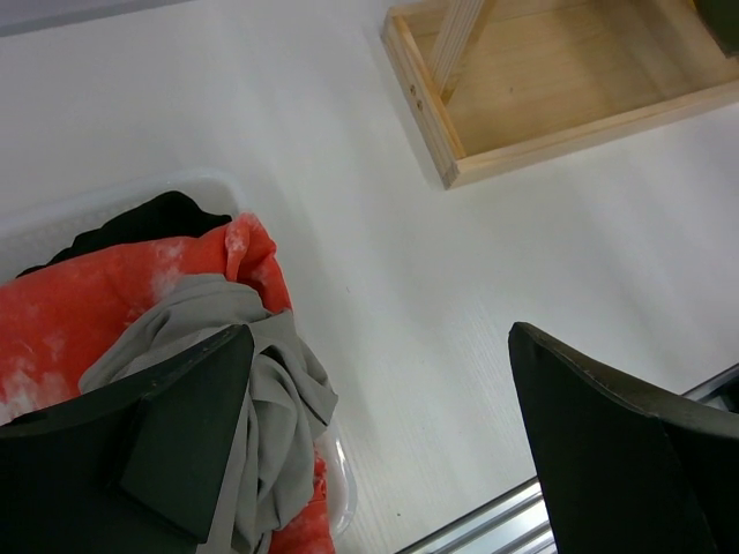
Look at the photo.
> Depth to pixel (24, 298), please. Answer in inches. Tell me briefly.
The estimated depth of pixel (24, 298) from the camera is 13.1 in.
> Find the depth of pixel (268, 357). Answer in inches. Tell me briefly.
In camera coordinates, pixel (268, 357) has a depth of 10.9 in.
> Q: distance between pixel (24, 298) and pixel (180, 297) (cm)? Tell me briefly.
Between pixel (24, 298) and pixel (180, 297), the distance is 13.6 cm.
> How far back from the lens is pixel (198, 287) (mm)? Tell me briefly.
The distance from the camera to pixel (198, 287) is 301 mm.
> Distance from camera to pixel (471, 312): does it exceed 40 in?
no
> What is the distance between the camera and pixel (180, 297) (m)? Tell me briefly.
The camera is separated from pixel (180, 297) by 0.298 m.
